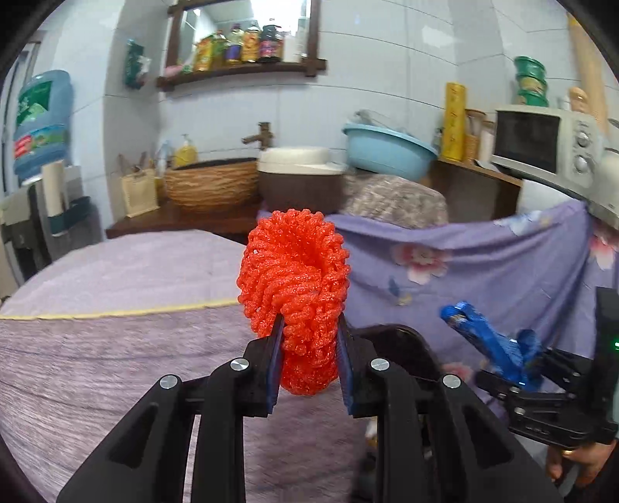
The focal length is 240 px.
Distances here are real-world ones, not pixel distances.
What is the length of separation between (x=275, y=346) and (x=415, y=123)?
3.923ft

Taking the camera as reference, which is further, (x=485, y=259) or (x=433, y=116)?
(x=433, y=116)

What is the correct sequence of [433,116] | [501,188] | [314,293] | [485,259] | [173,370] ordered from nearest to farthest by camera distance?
[314,293] < [173,370] < [485,259] < [501,188] < [433,116]

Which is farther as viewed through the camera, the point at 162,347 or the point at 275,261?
the point at 162,347

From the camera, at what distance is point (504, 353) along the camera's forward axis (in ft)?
0.451

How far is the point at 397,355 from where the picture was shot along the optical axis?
512 millimetres

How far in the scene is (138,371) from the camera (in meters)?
0.190

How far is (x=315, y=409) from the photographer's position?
0.185 m

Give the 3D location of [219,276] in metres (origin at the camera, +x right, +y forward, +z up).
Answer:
(-0.149, 0.376, -0.041)

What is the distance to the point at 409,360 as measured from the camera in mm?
477

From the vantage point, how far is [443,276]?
1.751 ft

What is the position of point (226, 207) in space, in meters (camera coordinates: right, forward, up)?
(-0.249, 0.676, 0.132)

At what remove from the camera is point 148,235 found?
1.682ft

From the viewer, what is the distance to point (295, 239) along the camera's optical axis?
126mm

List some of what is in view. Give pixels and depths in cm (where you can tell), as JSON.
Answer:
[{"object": "black bin", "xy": [407, 348], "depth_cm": 48.6}, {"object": "woven basket", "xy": [211, 185], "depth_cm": 61.5}, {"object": "blue basin", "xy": [387, 149], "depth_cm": 64.8}, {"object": "purple flowered cloth", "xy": [484, 263], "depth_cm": 45.0}, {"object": "rice cooker", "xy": [300, 178], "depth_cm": 56.7}, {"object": "red foam fruit net", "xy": [296, 288]}]

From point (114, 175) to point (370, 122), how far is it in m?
0.922

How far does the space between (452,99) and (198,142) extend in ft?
3.717

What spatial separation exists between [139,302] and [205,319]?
128 mm
